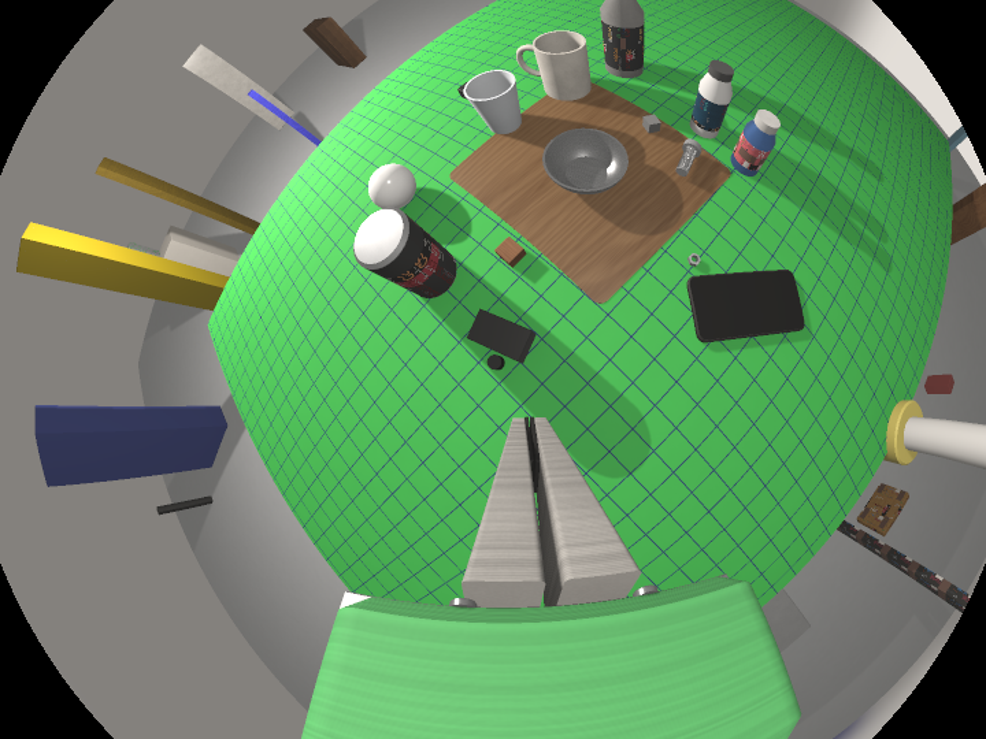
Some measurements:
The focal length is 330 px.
Q: Horizontally speaking, is the bolt at pixel 688,156 right of the tool tip? Return a boolean.
A: True
Q: Horizontally speaking, is the phone at pixel 744,304 right of the tool tip? Return a boolean.
A: True
Q: Horizontally speaking, is the ball at pixel 392,186 right of the tool tip? Return a boolean.
A: False
Q: Horizontally speaking, is the can at pixel 404,253 right of the tool tip? Return a boolean.
A: False
Q: Horizontally speaking, is the cap at pixel 496,361 right of the tool tip? Return a boolean.
A: False
Q: Horizontally speaking, is the bowl at pixel 585,160 right of the tool tip? Return a boolean.
A: True
Q: From the wrist cam's point of view, where is the block at pixel 510,252 relative to the gripper's aim, horizontally and vertically?
A: You'd go 1 mm to the left and 42 mm up.
Q: left or right to line up w/ the spot at pixel 341,361?
A: Left.
